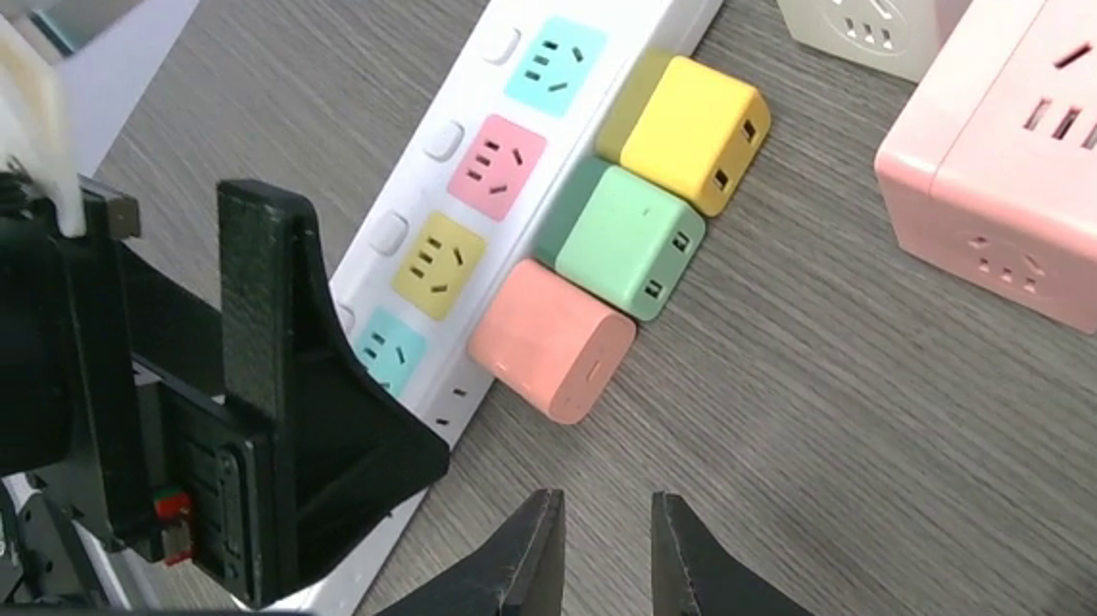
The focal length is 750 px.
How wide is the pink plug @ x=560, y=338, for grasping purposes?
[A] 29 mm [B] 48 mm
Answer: [B]
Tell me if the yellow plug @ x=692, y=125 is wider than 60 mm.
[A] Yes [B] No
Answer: [B]
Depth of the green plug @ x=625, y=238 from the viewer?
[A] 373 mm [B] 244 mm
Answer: [B]
